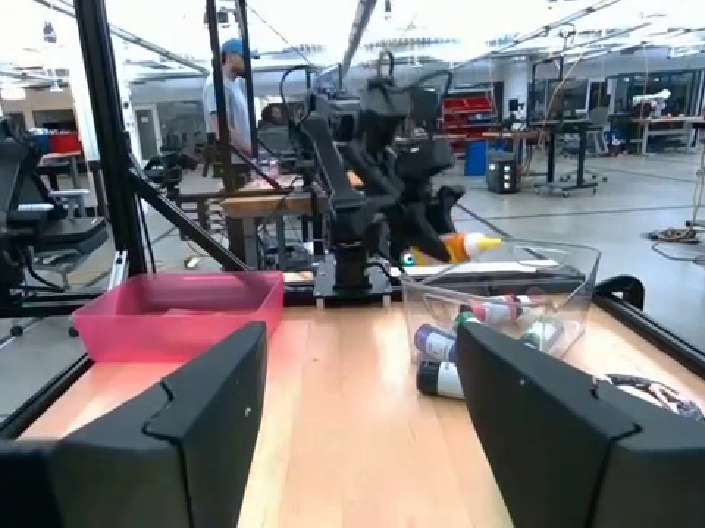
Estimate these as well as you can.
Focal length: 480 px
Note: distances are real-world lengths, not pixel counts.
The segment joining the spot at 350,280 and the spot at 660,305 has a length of 2.70 m.
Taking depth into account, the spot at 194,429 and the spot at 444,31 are 5.68 m apart.
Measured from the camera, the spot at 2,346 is 2.62 m away.
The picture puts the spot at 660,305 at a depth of 2.82 m.
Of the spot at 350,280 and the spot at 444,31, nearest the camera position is the spot at 350,280.
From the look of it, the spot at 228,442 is 0.07 m from the camera.
